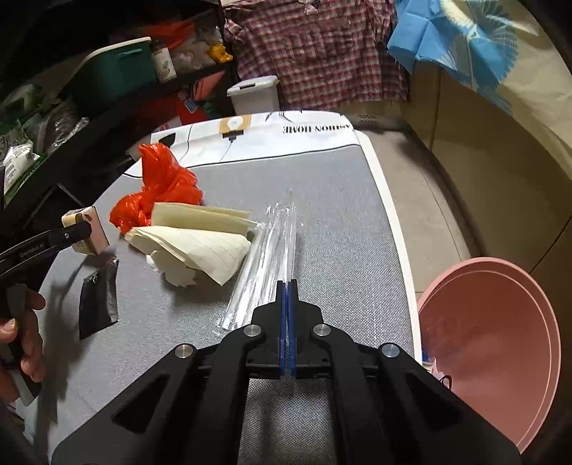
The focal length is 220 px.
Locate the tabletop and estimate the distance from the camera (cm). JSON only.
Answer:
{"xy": [339, 200], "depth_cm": 19.8}

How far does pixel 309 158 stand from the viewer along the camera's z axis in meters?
0.261

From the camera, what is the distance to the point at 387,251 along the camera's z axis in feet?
0.494

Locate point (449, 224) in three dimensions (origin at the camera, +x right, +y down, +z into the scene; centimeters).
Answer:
(50.9, -3.0, 54.3)

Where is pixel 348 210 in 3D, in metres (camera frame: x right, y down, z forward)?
(0.055, -0.021, 0.187)

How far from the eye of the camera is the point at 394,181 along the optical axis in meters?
0.716

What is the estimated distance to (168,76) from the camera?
46.1 cm

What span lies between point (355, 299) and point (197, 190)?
0.548 ft

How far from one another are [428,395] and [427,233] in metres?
0.623

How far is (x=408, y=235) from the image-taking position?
21.82 inches

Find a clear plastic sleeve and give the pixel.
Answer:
(264, 261)

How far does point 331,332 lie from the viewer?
0.251ft

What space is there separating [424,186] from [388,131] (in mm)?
499

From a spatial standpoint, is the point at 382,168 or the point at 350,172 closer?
the point at 350,172

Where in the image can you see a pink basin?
(500,343)

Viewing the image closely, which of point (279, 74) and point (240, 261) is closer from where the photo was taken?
point (240, 261)

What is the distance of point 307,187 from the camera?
0.222 meters

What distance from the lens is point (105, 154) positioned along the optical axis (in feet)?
1.390

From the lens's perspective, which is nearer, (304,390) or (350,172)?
(304,390)

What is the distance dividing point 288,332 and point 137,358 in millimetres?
140
